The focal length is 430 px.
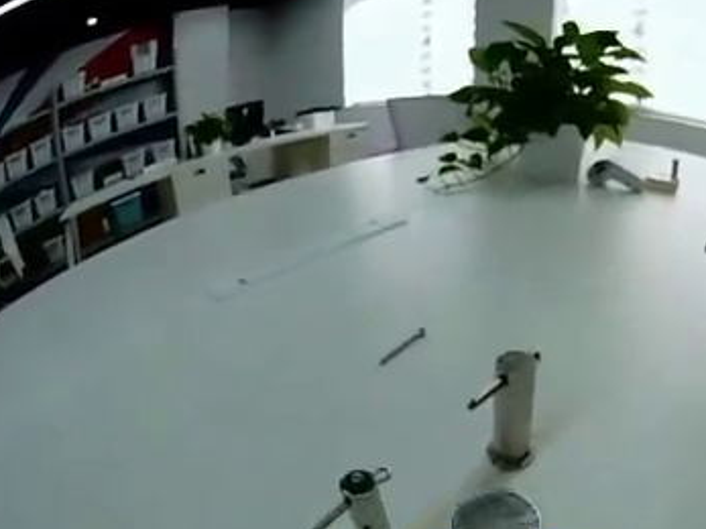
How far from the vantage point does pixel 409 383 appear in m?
0.28

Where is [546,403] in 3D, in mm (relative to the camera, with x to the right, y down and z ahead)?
(119, 86, 239)

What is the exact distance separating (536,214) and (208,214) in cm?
68.4

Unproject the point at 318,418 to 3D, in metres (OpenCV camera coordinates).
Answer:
(-0.025, 0.097, 0.268)

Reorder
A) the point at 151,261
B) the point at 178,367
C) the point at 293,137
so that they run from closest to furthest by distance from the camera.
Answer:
the point at 178,367, the point at 151,261, the point at 293,137

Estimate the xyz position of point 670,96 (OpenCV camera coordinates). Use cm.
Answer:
(164.7, -107.0, 183.7)

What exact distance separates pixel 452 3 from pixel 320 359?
3552 mm

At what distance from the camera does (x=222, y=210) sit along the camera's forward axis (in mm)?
941

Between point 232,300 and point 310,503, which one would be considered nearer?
point 310,503

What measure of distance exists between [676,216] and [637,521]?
2.054 feet

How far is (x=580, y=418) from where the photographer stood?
221 mm

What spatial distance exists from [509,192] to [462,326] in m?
0.50

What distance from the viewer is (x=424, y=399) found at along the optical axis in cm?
26.6

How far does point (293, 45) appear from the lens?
5017mm

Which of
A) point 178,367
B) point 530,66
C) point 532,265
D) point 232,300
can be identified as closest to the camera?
point 178,367

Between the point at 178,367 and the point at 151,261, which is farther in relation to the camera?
the point at 151,261

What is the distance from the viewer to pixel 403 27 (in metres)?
3.53

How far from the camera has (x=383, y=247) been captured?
1.789 feet

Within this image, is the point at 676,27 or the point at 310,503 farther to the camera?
the point at 676,27

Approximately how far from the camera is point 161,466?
0.818 ft

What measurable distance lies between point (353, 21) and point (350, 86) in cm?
73.1

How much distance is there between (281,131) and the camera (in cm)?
382.2

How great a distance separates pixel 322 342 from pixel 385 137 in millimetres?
3914
